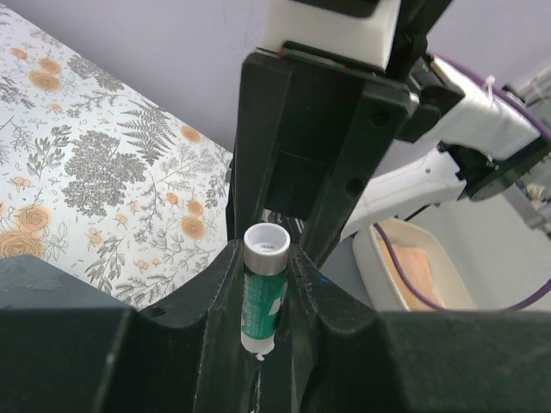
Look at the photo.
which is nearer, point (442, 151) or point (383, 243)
point (442, 151)
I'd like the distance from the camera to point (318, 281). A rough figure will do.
about 10 cm
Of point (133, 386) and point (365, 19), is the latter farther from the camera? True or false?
true
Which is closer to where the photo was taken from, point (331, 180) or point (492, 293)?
point (331, 180)
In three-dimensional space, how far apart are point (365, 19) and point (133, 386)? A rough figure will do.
about 14 cm
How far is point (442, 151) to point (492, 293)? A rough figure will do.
about 208 cm
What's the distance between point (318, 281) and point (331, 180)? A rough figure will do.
about 7 cm
